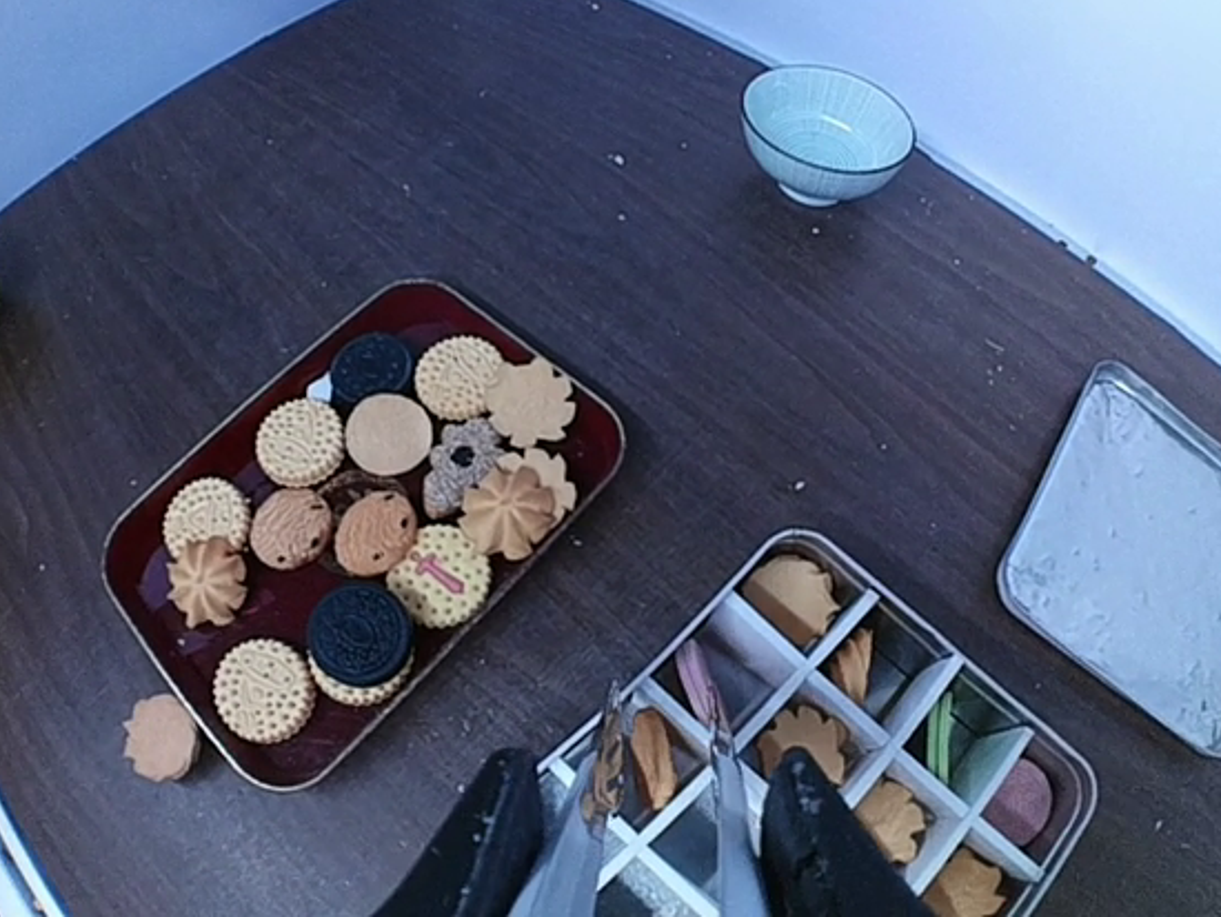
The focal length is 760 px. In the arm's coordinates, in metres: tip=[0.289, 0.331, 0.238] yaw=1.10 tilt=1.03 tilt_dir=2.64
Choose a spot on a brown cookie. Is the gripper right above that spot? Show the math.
Brown cookie: pixel (378, 527)
Where the gripper would land: (623, 821)
Offset right in the image ≈ -0.111 m
Offset up in the image ≈ 0.125 m
Image right, in the arm's axes = (cos(yaw), sin(yaw)) = (cos(1.10), sin(1.10)) = (0.454, 0.891)
Image up, in the arm's axes = (-sin(yaw), cos(yaw)) = (-0.891, 0.454)
Move = offset right · image right + offset up · image up = -0.111 · (0.454, 0.891) + 0.125 · (-0.891, 0.454) = (-0.162, -0.042) m
Target = tip + move = (0.289, 0.331) + (-0.162, -0.042) = (0.127, 0.289) m
Distance to move = √((-0.162)² + (-0.042)²) = 0.167 m
Lined up (within 0.02 m)? 0.167 ≥ 0.02, so no
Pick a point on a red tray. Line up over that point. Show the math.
Red tray: pixel (422, 311)
Where the gripper would land: (623, 821)
Offset right in the image ≈ -0.110 m
Offset up in the image ≈ 0.254 m
Image right, in the arm's axes = (cos(yaw), sin(yaw)) = (cos(1.10), sin(1.10)) = (0.454, 0.891)
Image up, in the arm's axes = (-sin(yaw), cos(yaw)) = (-0.891, 0.454)
Move = offset right · image right + offset up · image up = -0.110 · (0.454, 0.891) + 0.254 · (-0.891, 0.454) = (-0.276, 0.017) m
Target = tip + move = (0.289, 0.331) + (-0.276, 0.017) = (0.013, 0.348) m
Distance to move = √((-0.276)² + 0.017²) = 0.277 m
Lined up before the move (within 0.02 m)? 0.277 ≥ 0.02, so no
